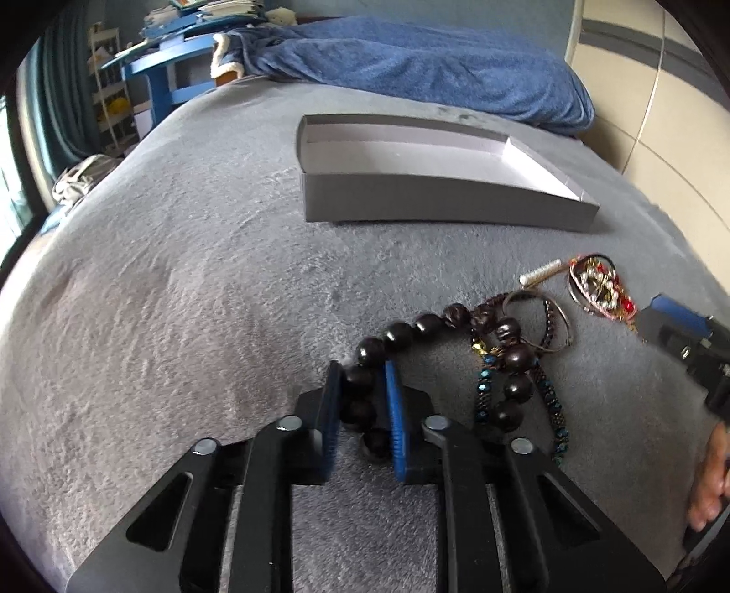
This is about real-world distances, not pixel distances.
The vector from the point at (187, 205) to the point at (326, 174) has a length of 13.2 centimetres.
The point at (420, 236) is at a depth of 18.4 centimetres.
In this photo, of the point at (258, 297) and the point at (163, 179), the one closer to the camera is the point at (258, 297).
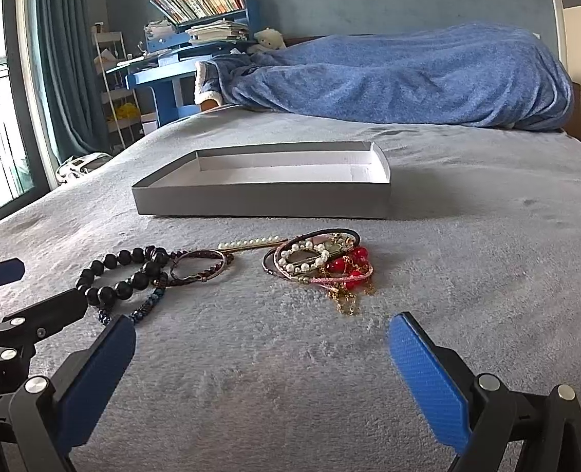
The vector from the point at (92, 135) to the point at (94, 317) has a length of 212.7 centimetres.
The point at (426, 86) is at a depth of 87.4 centimetres.
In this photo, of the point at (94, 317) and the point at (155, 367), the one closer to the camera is the point at (155, 367).
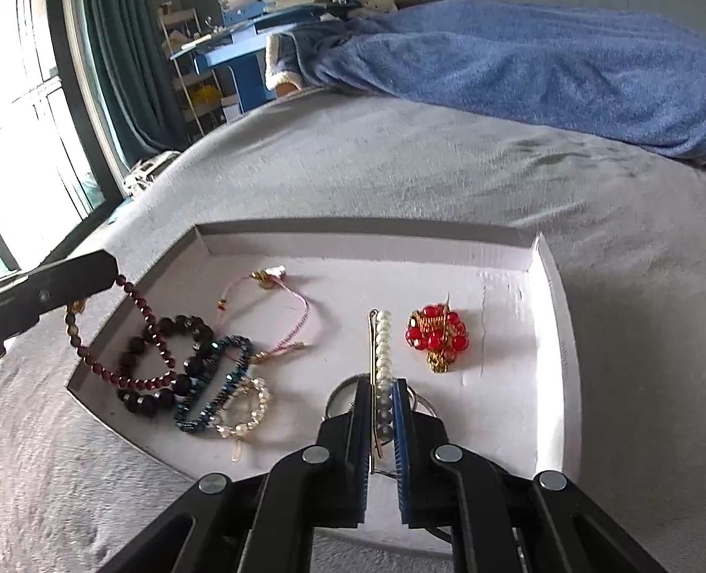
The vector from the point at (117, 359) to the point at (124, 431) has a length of 6.0 centimetres.
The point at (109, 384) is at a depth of 19.0 centimetres.
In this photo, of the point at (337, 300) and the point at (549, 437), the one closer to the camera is the point at (549, 437).
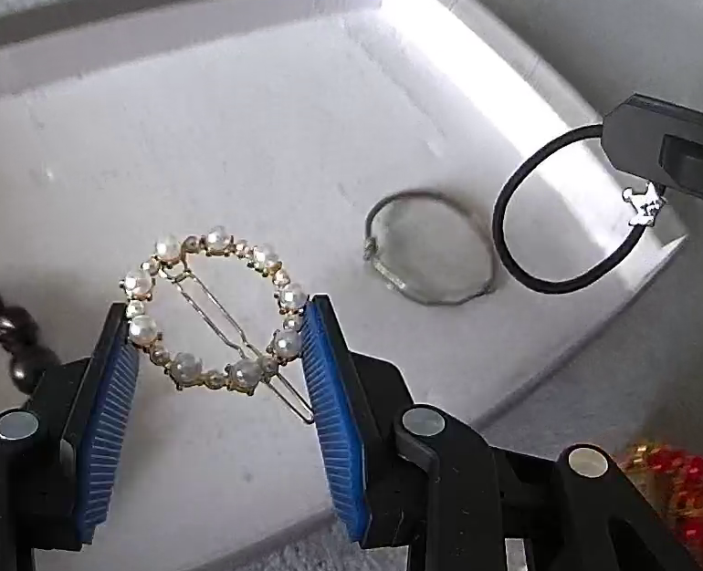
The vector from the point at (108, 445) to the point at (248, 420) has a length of 6.7 centimetres.
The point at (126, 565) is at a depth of 12.0 centimetres.
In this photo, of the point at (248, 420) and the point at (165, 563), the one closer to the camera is the point at (165, 563).
